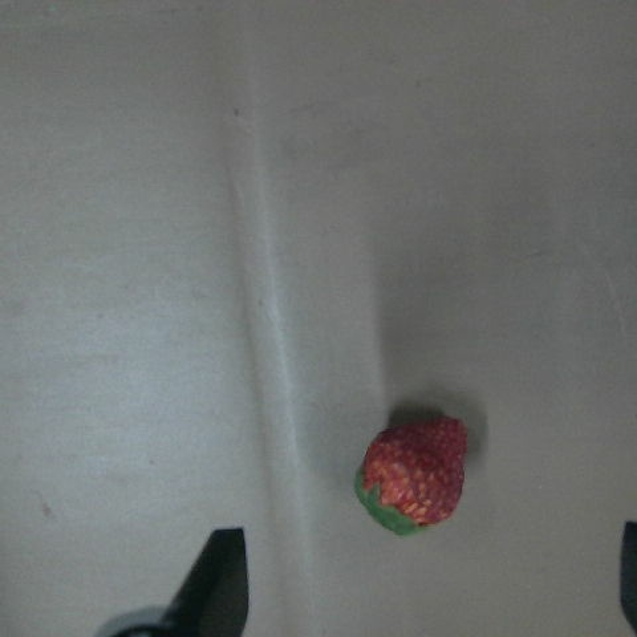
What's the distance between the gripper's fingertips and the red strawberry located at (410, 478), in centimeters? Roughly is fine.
2 cm.
